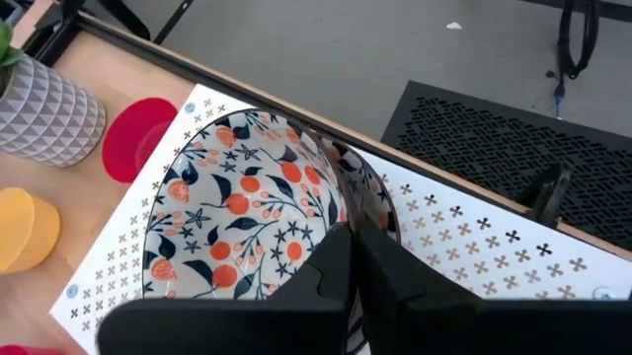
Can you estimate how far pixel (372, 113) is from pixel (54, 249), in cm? 109.6 cm.
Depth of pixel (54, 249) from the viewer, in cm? 44.0 cm.
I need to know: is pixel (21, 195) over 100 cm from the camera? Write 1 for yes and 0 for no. 0
